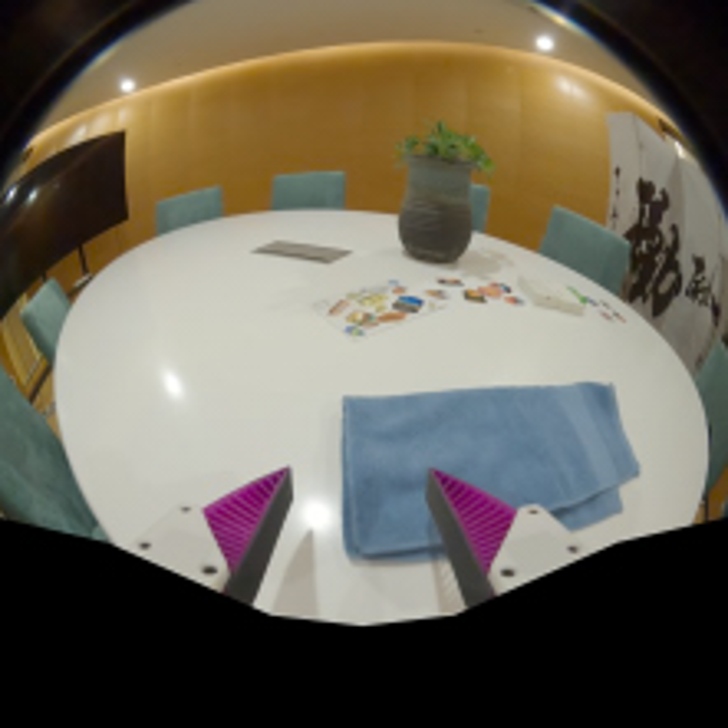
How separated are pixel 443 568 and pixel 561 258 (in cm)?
149.4

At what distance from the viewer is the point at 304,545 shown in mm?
199

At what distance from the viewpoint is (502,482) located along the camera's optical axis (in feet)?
0.753

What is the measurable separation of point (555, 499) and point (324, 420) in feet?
0.850

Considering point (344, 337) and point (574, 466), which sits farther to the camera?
point (344, 337)

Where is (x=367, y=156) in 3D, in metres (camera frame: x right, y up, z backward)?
(0.035, 2.093, -2.352)

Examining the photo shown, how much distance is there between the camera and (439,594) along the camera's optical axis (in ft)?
0.537

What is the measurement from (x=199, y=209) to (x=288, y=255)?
55.02 inches

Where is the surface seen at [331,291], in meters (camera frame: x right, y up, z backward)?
(-0.065, 0.144, -0.559)

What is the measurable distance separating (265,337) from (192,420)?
180 mm

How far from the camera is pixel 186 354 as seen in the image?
1.298 ft

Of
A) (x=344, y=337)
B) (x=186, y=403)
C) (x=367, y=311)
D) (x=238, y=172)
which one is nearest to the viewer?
(x=186, y=403)

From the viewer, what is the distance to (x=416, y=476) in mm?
230

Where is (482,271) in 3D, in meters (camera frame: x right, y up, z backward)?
(0.312, 0.243, -0.688)

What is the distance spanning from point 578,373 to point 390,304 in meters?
0.355

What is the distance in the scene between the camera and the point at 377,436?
10.42 inches

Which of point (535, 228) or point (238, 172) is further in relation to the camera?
point (238, 172)

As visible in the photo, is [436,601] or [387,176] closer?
[436,601]

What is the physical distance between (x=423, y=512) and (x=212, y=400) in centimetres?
27.4

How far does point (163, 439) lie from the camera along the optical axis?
0.269 m

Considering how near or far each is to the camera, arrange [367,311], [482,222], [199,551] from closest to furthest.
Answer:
[199,551] < [367,311] < [482,222]

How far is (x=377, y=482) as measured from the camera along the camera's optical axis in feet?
0.737

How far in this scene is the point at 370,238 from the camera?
89.1 centimetres
